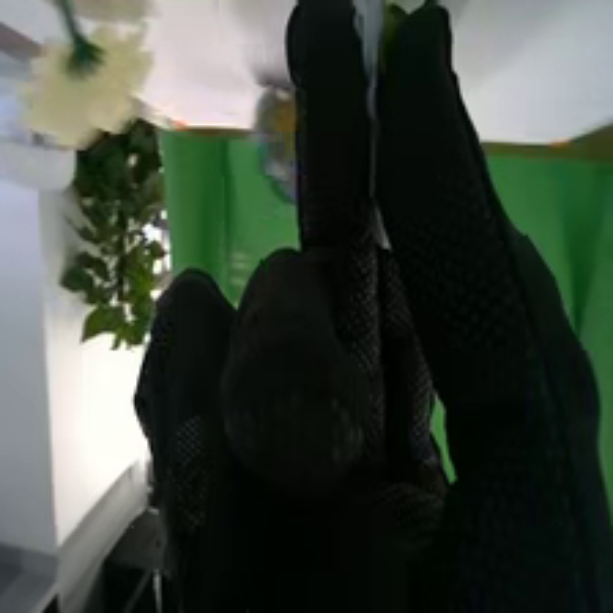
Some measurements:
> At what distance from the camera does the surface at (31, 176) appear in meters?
approximately 2.12 m
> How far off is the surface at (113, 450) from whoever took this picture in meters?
approximately 2.90 m
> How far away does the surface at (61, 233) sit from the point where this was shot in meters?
approximately 2.37 m
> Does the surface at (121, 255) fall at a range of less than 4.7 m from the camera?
yes
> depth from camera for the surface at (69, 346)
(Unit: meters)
approximately 2.46 m
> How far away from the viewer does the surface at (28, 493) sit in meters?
approximately 2.41 m
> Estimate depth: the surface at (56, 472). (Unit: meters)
approximately 2.40 m
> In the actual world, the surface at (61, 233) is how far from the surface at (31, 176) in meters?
approximately 0.31 m
